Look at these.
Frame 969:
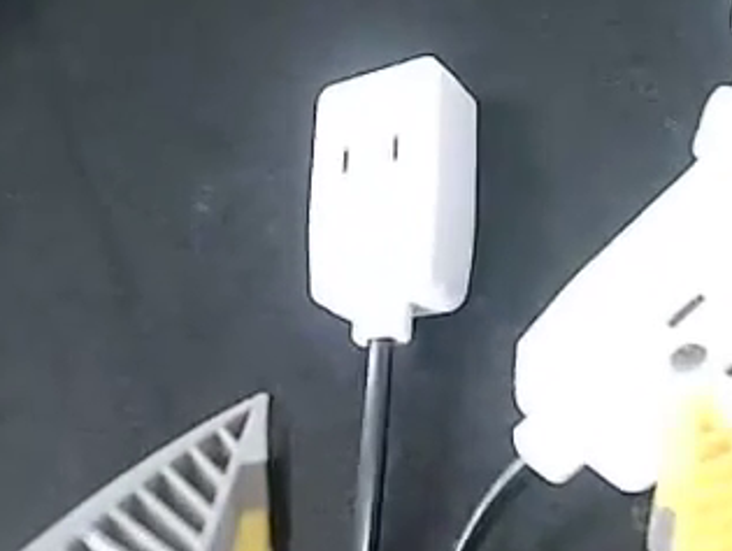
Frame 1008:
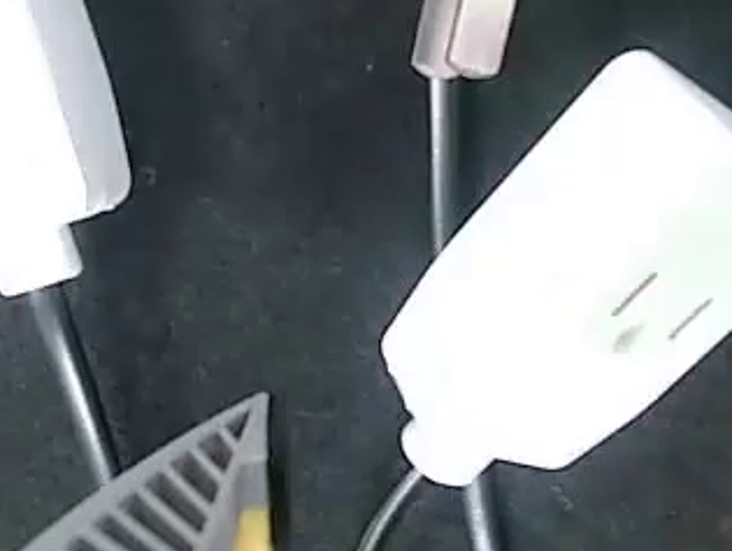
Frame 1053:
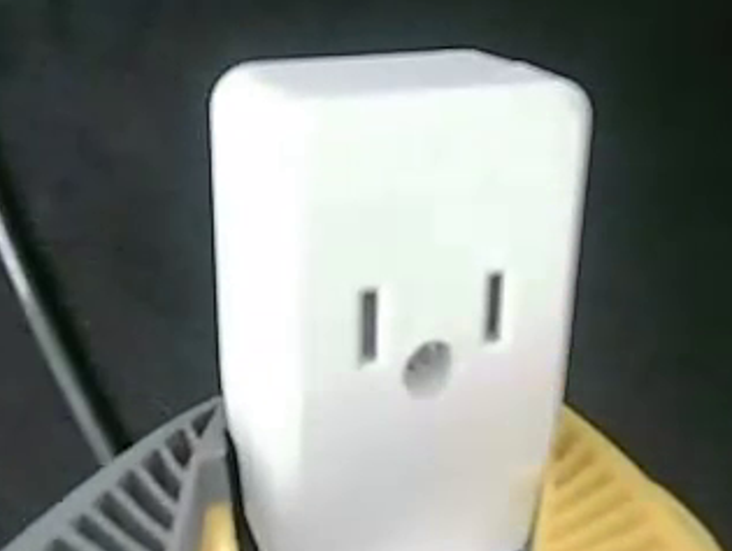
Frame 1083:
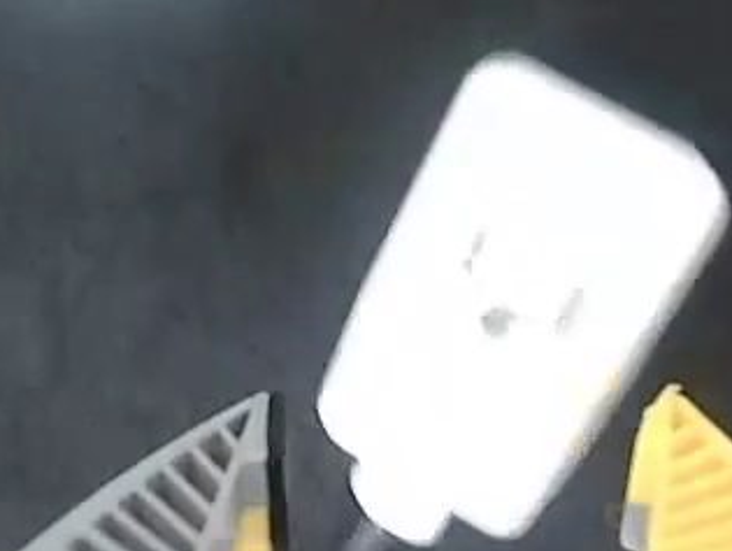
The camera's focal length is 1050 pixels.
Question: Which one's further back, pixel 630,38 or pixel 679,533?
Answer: pixel 630,38

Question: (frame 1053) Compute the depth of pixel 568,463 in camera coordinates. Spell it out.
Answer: twelve centimetres

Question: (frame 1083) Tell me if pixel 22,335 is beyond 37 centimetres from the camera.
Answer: no

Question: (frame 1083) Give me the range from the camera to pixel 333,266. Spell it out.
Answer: fourteen centimetres

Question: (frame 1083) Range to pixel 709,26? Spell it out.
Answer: thirteen centimetres

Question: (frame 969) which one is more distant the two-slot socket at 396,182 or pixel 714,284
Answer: the two-slot socket at 396,182

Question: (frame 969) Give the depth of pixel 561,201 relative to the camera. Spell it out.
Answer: twenty centimetres

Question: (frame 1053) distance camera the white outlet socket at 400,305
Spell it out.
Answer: ten centimetres

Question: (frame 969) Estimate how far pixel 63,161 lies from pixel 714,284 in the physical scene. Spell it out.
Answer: twenty centimetres

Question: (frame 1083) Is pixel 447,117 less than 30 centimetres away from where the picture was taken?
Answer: yes

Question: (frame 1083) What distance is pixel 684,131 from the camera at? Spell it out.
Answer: thirteen centimetres

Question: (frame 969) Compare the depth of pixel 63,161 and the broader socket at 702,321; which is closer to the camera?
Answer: the broader socket at 702,321

